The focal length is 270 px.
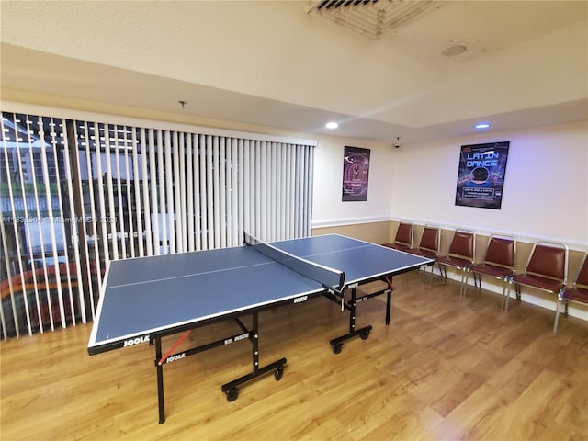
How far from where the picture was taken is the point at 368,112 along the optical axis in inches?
129

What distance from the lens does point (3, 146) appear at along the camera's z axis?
2480 millimetres

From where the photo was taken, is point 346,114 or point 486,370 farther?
point 346,114

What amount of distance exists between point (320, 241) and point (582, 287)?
10.5ft

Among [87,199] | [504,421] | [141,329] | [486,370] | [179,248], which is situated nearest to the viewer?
[141,329]

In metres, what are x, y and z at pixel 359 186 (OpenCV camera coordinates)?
(1.25, -0.64, 5.08)

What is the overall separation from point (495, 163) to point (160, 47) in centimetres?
453

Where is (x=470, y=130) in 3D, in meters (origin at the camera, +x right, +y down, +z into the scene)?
(2.64, -1.34, 3.99)

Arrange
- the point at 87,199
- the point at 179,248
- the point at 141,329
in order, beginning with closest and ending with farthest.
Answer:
1. the point at 141,329
2. the point at 87,199
3. the point at 179,248

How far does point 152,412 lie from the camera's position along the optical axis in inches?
74.5

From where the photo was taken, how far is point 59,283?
2.87 m

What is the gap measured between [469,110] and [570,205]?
1.83m

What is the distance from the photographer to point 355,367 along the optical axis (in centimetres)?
239

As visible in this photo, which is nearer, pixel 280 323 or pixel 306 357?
pixel 306 357

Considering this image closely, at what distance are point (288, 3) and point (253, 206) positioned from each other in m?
2.47

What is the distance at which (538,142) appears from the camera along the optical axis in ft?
11.9

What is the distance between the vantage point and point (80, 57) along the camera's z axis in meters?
1.82

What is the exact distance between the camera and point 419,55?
2676 mm

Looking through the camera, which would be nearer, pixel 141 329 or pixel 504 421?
pixel 141 329

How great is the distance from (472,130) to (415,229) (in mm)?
1964

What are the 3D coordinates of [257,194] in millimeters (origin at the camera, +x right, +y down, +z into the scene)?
(-540, -390, 3984)

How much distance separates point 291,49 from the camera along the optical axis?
233 cm

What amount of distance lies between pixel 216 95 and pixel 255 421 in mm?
2704
